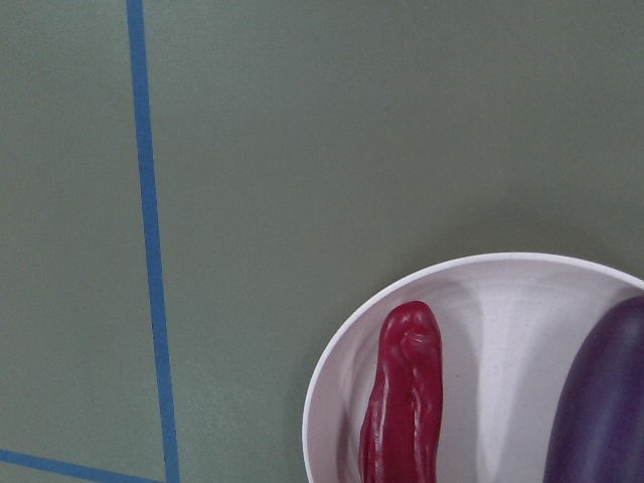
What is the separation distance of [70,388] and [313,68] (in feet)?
0.866

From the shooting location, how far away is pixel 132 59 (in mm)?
263

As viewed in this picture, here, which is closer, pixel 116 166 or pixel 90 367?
pixel 116 166

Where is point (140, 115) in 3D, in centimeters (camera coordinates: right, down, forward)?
(-10.4, -7.3, 26.7)

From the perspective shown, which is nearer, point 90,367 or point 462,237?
point 462,237

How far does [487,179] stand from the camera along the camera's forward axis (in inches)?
8.71

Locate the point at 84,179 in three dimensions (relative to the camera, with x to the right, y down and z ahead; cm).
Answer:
(-14.5, -3.9, 28.5)

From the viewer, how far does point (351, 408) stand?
0.250 metres

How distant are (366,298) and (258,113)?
0.114 metres

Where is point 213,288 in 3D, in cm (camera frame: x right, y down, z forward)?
(-6.3, 2.6, 27.3)

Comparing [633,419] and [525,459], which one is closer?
[633,419]

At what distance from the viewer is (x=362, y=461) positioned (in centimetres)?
22.9

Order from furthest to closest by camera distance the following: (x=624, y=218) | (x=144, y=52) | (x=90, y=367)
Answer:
1. (x=90, y=367)
2. (x=144, y=52)
3. (x=624, y=218)

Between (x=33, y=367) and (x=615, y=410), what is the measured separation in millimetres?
347

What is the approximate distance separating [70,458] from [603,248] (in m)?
0.360

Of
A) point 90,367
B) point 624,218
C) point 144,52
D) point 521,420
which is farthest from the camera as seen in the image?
point 90,367

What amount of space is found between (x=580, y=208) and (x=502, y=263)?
0.160ft

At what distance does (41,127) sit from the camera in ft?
0.943

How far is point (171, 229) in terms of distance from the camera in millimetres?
274

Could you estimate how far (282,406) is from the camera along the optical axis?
27.4 cm

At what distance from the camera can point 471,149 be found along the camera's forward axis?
0.725 ft

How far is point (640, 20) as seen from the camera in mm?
194

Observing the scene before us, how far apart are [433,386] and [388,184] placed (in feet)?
0.326
